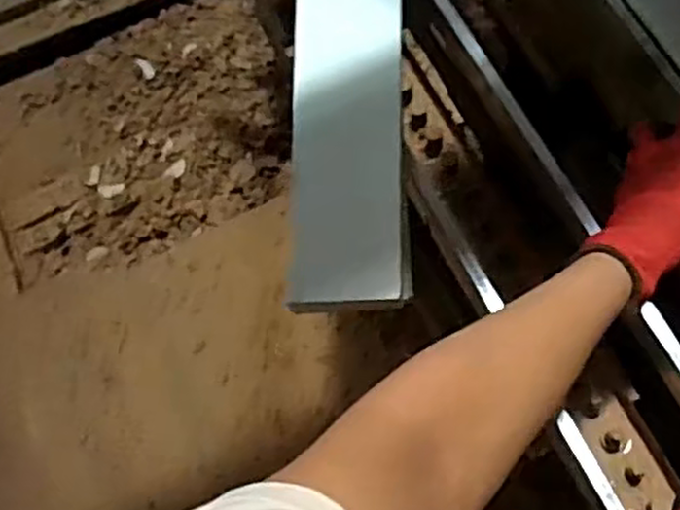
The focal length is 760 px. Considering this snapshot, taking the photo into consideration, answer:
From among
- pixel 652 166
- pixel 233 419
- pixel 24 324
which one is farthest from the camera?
pixel 24 324

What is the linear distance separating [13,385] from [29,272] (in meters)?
0.305

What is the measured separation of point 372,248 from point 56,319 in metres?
0.901

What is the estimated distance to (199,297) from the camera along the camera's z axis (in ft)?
4.092

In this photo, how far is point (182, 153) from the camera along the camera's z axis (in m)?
1.546

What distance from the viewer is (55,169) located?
1640 millimetres

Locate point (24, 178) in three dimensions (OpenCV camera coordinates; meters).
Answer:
(-0.613, -0.151, 1.640)

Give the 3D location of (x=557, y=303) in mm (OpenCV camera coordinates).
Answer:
(130, 29, 436)

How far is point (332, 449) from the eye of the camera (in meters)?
0.338

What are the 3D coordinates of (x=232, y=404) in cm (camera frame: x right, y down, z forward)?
(-15.2, 22.3, 117.1)

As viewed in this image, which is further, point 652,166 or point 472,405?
point 652,166

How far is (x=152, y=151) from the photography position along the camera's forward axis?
1577 millimetres

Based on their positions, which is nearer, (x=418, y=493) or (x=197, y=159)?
(x=418, y=493)

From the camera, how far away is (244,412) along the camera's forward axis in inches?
45.87

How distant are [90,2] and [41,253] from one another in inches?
21.42

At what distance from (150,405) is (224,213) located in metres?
0.398

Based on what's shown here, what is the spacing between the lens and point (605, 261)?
0.471 m

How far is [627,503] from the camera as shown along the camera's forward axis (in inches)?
23.18

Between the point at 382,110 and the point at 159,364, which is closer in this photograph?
the point at 382,110

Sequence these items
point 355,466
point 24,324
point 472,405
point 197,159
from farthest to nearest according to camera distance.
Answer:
point 197,159 > point 24,324 > point 472,405 > point 355,466

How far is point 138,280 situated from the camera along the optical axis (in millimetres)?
1276

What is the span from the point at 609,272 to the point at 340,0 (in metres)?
0.305

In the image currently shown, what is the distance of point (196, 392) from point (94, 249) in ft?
1.432
